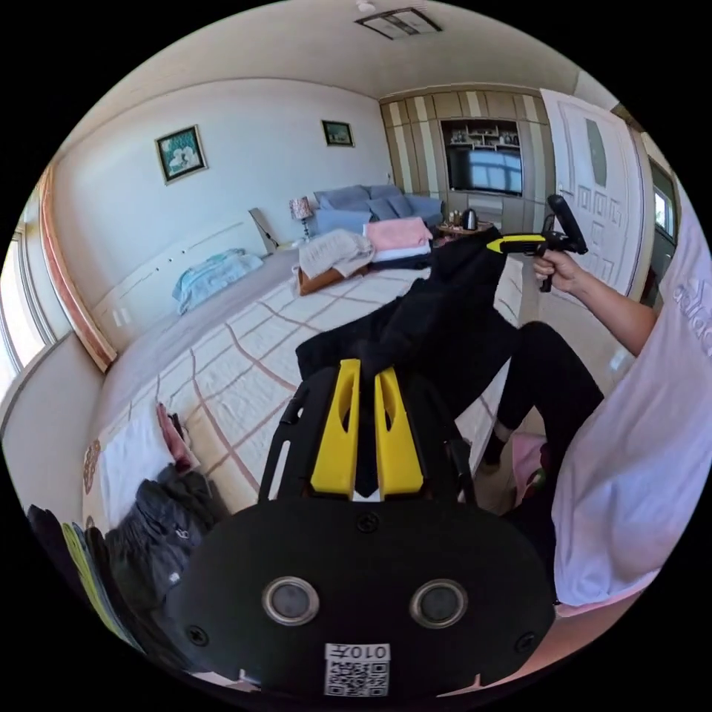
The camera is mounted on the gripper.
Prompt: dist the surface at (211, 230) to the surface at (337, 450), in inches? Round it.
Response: 95 inches

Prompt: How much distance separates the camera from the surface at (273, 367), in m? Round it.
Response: 0.51 meters

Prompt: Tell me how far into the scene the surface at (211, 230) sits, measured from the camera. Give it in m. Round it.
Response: 1.49 meters

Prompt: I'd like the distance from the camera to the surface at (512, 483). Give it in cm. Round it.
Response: 62 centimeters

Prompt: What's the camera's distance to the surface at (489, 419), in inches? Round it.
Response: 14 inches

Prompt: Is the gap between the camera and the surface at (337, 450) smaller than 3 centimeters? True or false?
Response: false

